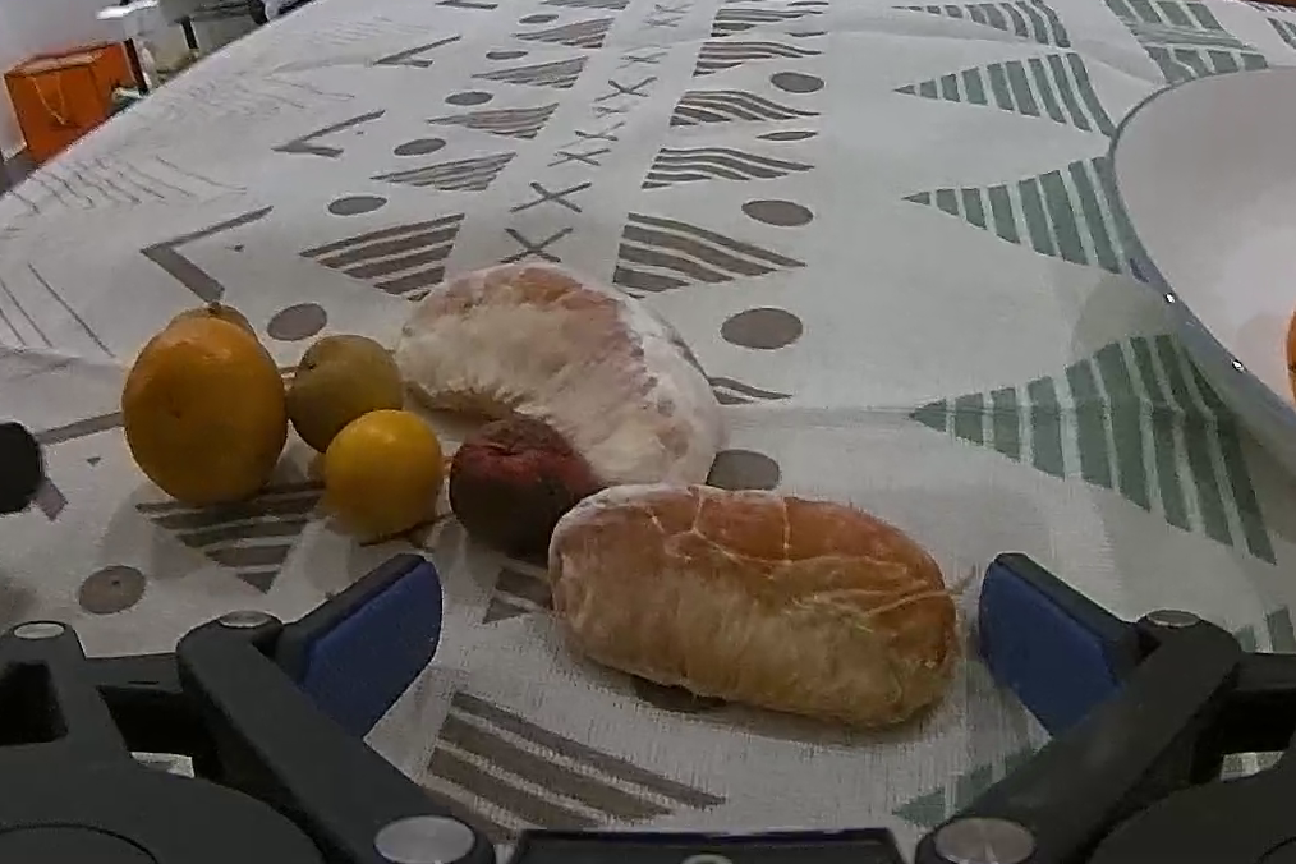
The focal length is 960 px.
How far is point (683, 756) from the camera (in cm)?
13.9
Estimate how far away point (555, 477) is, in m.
0.172
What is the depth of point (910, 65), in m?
0.338
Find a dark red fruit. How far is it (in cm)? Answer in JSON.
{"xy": [520, 473], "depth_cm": 17.1}
